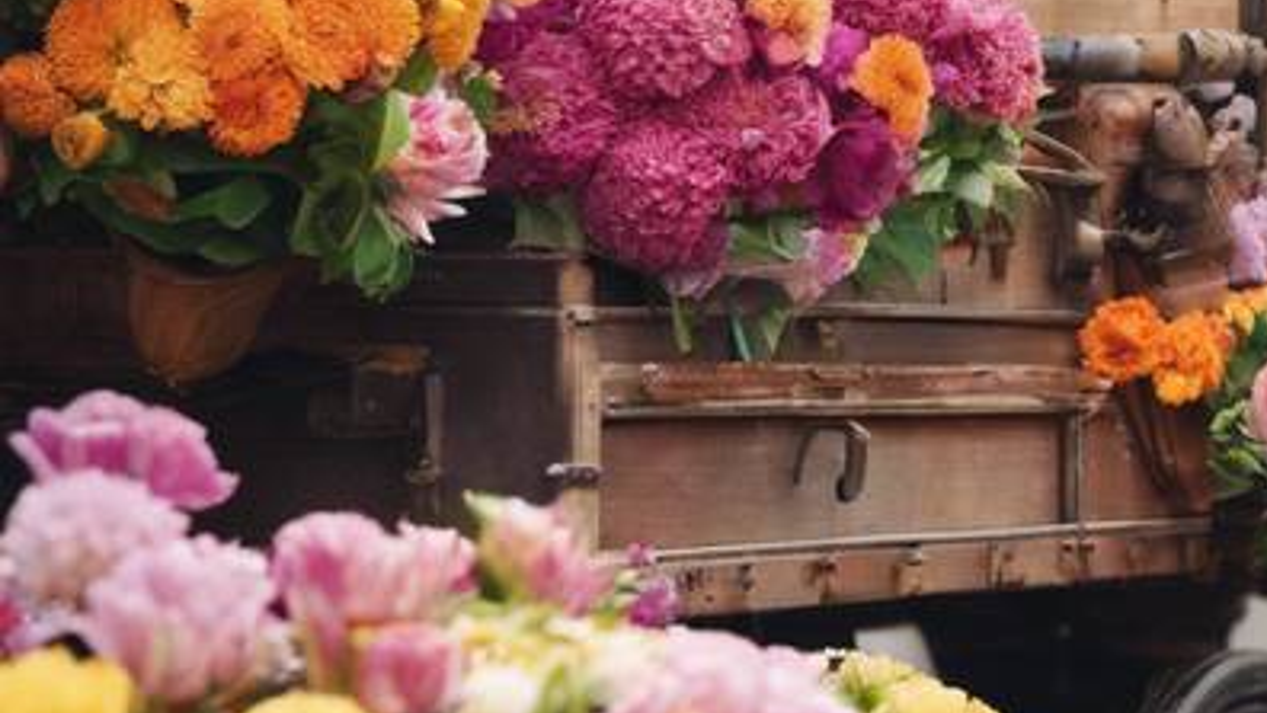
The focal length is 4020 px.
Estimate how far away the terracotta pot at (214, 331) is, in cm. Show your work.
Opposite edges: (124, 285), (281, 285)
Actual span ≈ 16.2 cm
Span in the image = 281 - 124 = 157 px
Depth = focal length × actual span / span in the image = 4020 × 16.2 / 157 = 414.8 cm
